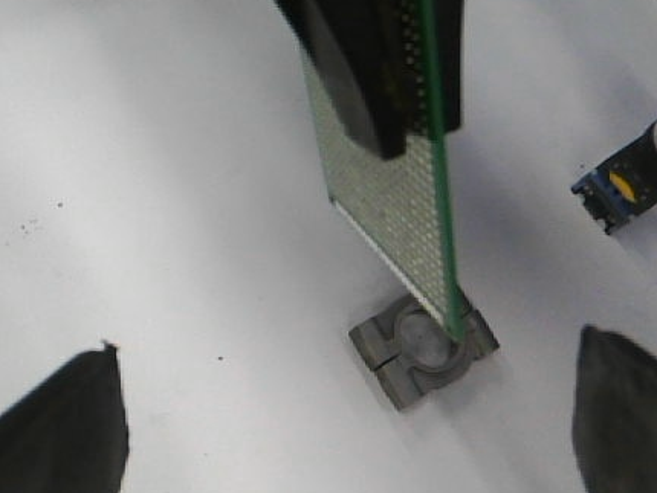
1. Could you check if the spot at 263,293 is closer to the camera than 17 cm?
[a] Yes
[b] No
b
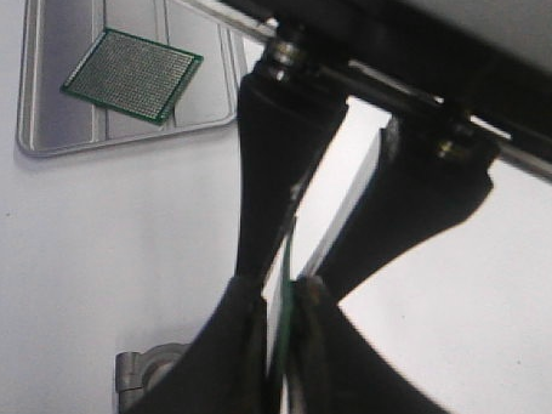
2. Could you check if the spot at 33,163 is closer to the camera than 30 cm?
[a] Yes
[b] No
b
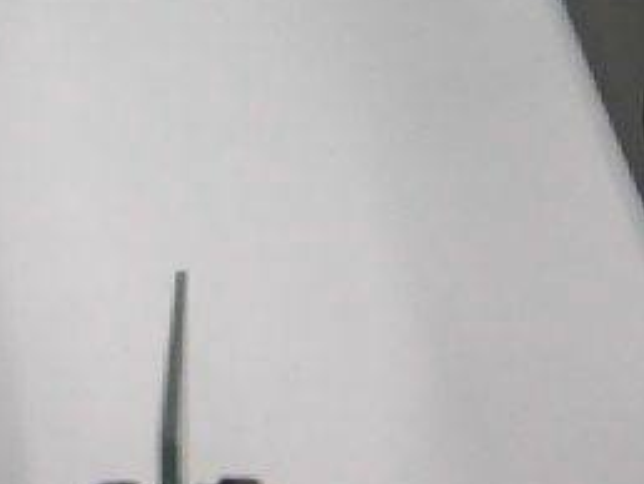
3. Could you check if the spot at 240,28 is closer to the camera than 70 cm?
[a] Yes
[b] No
a
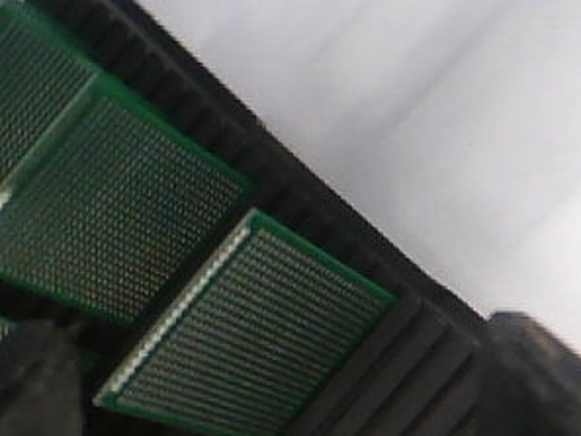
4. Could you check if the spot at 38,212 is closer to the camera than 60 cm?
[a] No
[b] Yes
b
